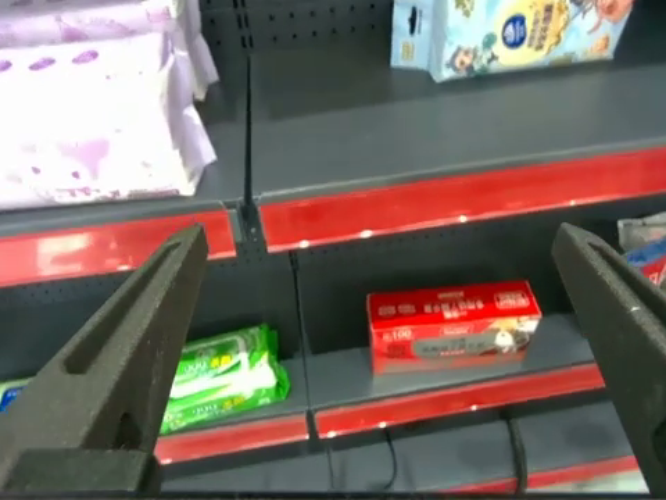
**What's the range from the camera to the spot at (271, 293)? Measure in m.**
0.866 m.

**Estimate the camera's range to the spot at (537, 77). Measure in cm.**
48.3 cm.

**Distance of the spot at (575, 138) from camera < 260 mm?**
No.

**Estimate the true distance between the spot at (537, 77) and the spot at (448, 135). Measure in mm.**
155 mm.

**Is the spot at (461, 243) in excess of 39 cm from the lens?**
Yes.

